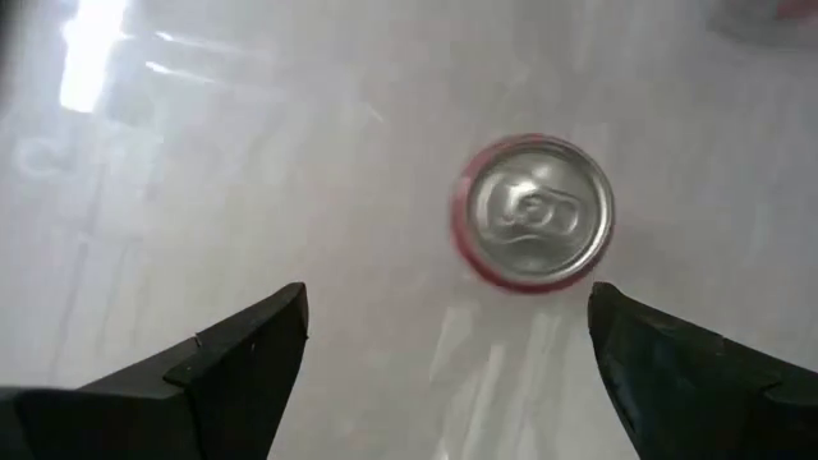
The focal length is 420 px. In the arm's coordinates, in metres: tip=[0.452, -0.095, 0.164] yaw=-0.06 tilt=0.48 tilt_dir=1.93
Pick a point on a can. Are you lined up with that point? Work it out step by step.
Can: pixel (532, 202)
Going straight down, the gripper lands at: (481, 283)
Offset right in the picture ~ 0.034 m
Offset up in the picture ~ 0.052 m
Picture right, in the arm's axes = (cos(yaw), sin(yaw)) = (cos(-0.06), sin(-0.06)) = (0.998, -0.060)
Picture up, in the arm's axes = (-sin(yaw), cos(yaw)) = (0.060, 0.998)
Move = offset right * picture right + offset up * picture up = 0.034 * (0.998, -0.060) + 0.052 * (0.060, 0.998) = (0.037, 0.050) m
Target = tip + move = (0.452, -0.095) + (0.037, 0.050) = (0.489, -0.045) m
Distance to move = sqrt(0.037**2 + 0.050**2) = 0.062 m
Lined up (within 0.02 m)? 0.062 >= 0.02, so no
